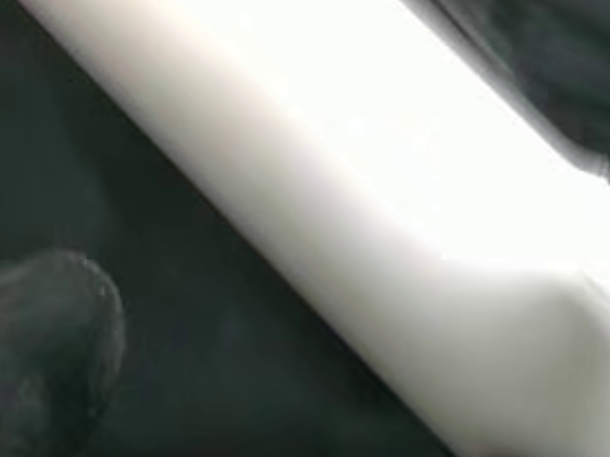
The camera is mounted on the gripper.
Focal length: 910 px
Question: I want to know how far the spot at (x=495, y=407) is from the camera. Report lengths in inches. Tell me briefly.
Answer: Looks like 4.1 in.

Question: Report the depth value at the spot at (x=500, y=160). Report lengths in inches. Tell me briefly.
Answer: It's 4.2 in away.

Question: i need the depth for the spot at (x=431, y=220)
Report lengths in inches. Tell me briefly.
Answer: 4.3 in from the camera.

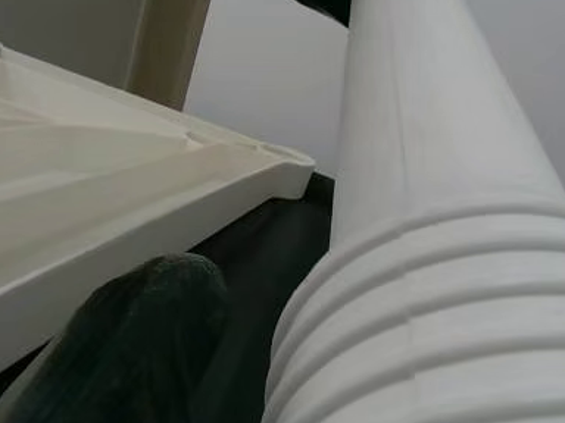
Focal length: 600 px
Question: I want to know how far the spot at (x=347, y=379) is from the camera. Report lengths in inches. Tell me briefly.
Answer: Looks like 2.5 in.

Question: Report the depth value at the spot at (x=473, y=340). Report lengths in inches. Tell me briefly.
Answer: It's 2.4 in away.

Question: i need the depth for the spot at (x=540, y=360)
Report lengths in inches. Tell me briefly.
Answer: 2.3 in from the camera.

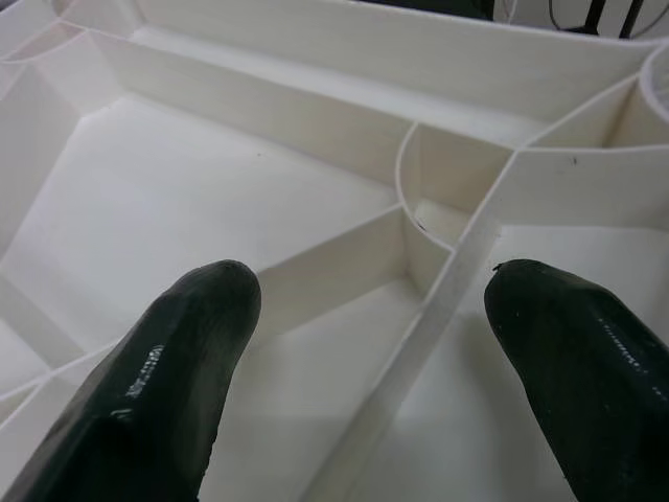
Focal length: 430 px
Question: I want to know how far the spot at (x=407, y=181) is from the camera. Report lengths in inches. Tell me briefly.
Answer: Looks like 5.3 in.

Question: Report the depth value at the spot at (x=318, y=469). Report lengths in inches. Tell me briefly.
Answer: It's 3.8 in away.

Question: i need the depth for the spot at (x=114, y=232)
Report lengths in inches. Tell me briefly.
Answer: 6.7 in from the camera.

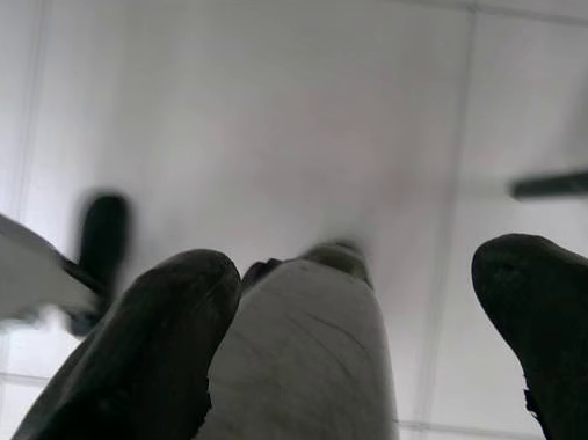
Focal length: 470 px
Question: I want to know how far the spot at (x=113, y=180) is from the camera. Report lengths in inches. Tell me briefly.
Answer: Looks like 24.4 in.

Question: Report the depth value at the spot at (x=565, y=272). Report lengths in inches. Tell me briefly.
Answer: It's 2.9 in away.

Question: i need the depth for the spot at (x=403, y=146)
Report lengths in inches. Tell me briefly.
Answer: 23.9 in from the camera.

